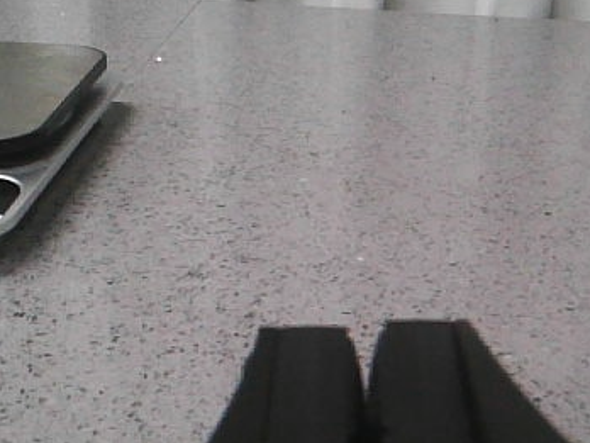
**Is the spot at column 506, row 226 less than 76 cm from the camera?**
yes

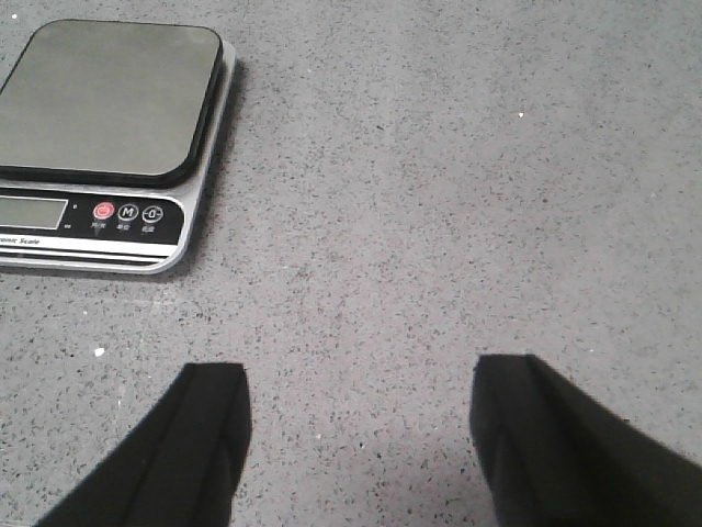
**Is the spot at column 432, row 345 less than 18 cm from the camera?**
no

